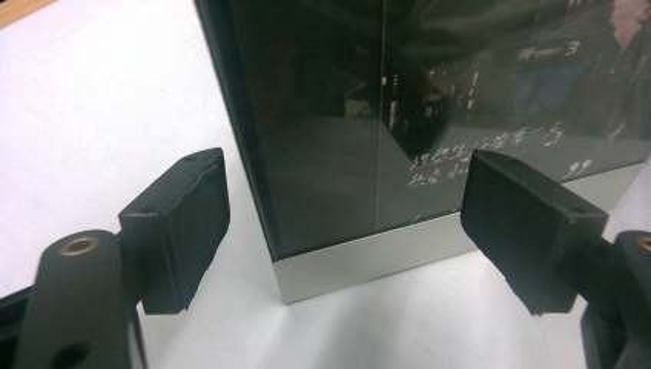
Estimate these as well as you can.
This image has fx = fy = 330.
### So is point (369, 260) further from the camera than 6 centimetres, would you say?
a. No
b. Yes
b

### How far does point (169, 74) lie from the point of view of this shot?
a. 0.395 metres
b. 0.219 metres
b

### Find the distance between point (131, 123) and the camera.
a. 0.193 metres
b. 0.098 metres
a

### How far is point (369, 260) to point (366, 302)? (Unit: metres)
0.018 metres

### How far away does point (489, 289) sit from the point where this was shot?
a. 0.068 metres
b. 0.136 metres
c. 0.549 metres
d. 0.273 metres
b

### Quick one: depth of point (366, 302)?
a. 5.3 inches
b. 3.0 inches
a

